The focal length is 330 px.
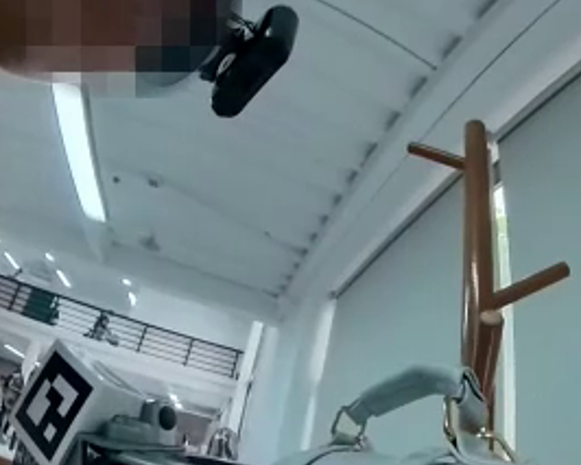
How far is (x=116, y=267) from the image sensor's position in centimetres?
341.7

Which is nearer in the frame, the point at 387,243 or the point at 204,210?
the point at 387,243

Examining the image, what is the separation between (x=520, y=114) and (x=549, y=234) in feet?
2.089

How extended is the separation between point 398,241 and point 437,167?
50.3 centimetres

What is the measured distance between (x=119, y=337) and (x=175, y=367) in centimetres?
75.9

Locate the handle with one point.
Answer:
(402, 396)

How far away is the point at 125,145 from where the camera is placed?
2.447 metres

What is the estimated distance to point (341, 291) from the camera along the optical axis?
2.589m

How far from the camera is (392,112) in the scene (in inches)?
69.08

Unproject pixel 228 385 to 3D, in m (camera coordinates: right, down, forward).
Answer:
(-0.800, 1.694, 3.671)

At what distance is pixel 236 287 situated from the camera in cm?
349.4

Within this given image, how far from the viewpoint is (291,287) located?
3.321 metres

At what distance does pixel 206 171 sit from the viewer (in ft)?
8.102

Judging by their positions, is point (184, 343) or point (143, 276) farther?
point (184, 343)

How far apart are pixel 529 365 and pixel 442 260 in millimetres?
703

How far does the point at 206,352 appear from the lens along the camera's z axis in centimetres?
377.5

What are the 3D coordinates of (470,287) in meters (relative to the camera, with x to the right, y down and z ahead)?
(0.174, 0.047, 0.290)

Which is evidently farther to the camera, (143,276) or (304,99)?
(143,276)
